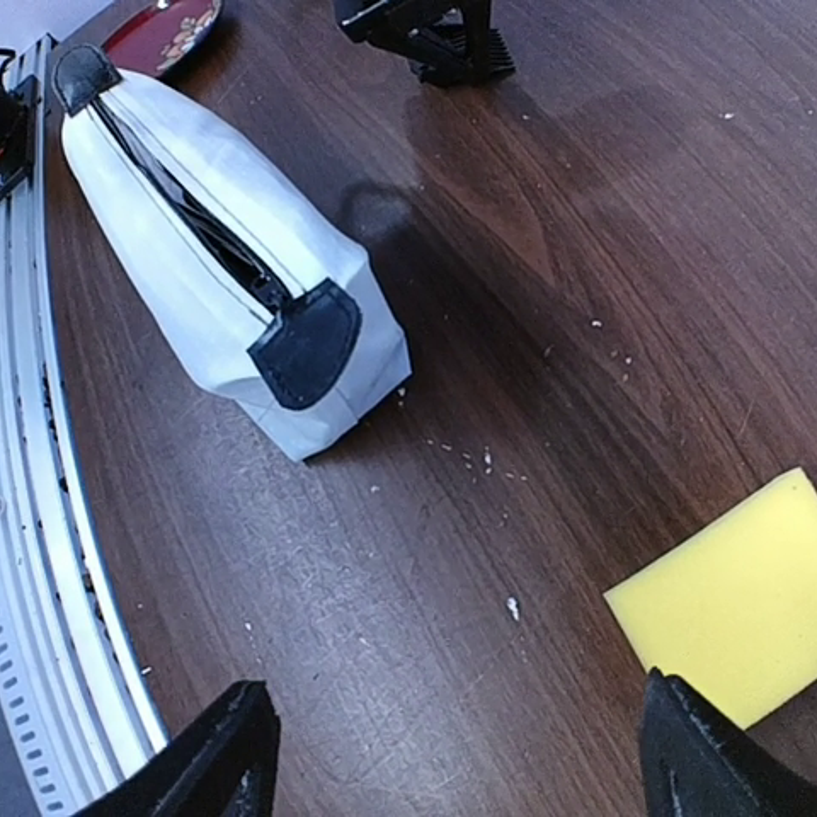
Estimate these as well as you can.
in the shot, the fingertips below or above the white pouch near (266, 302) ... below
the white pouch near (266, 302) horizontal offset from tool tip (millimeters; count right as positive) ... -54
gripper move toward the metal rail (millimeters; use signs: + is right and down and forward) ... -199, 162, 87
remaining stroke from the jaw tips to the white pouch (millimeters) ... 95
